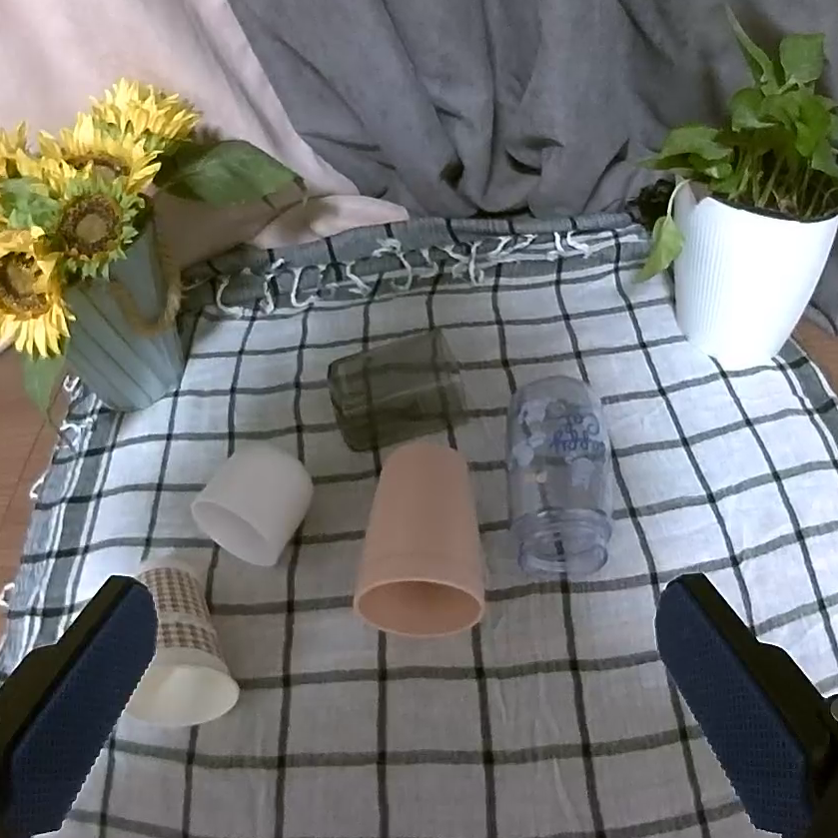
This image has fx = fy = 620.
To push the pink cup at pixel x=421, y=571 toward the sunflower vase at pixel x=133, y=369, should I put my hand on the right or left side of the pink cup at pixel x=421, y=571, as seen from the camera? right
Which side of the pink cup at pixel x=421, y=571, left or right from the camera's view, can a gripper come in from sideways with no risk of bumping the white cup at pixel x=255, y=499? right
